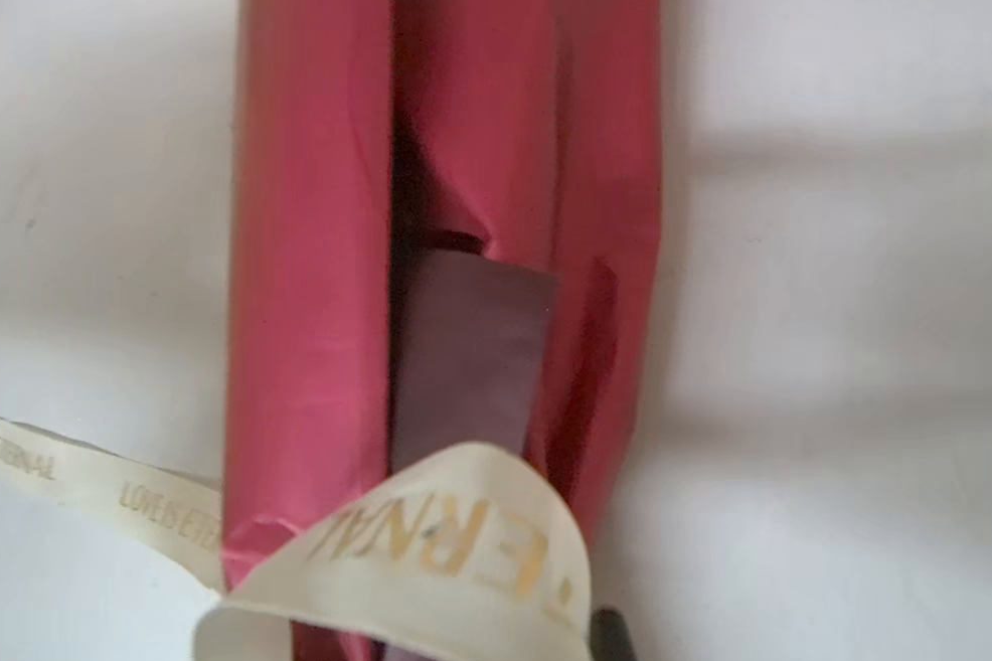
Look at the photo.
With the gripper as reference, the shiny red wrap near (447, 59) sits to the left.
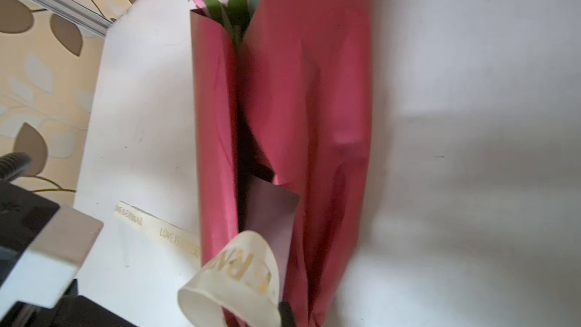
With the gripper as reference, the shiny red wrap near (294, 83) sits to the right.
